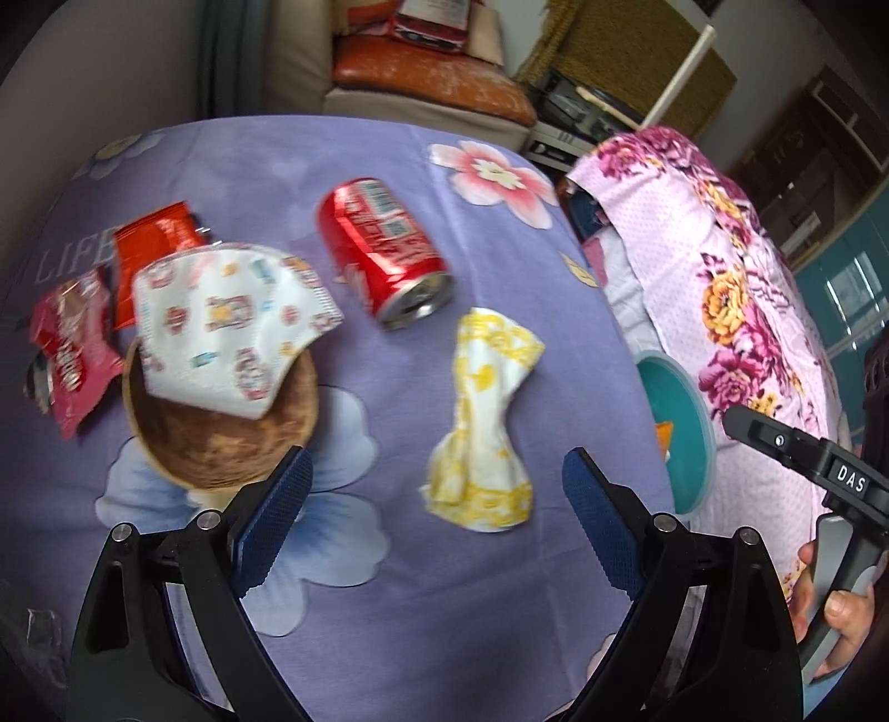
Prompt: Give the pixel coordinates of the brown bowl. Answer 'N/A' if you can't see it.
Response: (x=223, y=439)

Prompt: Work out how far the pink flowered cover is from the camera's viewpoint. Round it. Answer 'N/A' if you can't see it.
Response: The pink flowered cover lies at roughly 16 inches from the camera.

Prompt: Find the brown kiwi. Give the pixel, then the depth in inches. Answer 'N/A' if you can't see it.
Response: N/A

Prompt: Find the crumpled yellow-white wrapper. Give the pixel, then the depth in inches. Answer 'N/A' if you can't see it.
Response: (x=489, y=422), 7 inches

